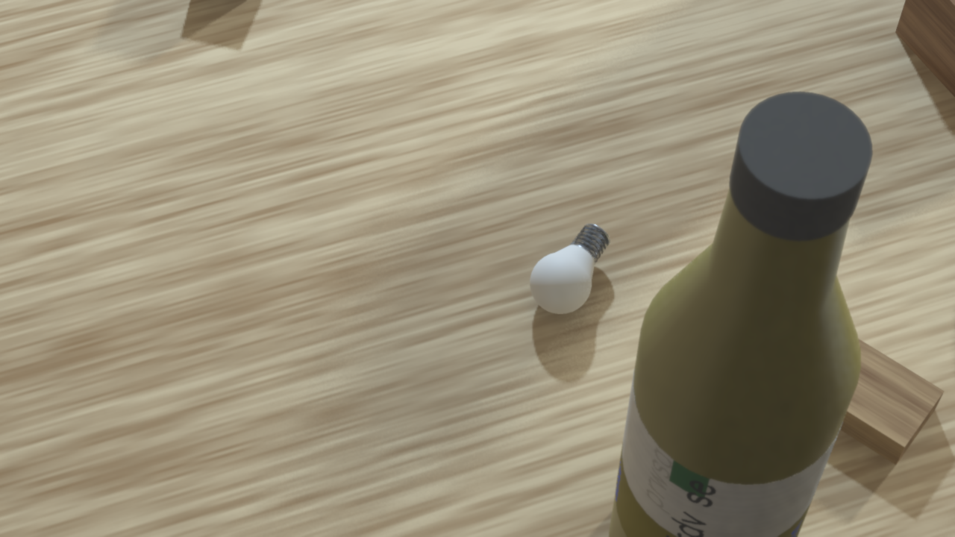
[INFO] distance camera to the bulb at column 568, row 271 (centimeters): 60.8
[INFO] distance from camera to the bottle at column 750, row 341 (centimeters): 42.0
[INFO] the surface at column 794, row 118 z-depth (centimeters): 38.3
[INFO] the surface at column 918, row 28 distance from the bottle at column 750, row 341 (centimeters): 30.4
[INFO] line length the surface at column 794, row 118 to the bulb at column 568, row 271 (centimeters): 23.1
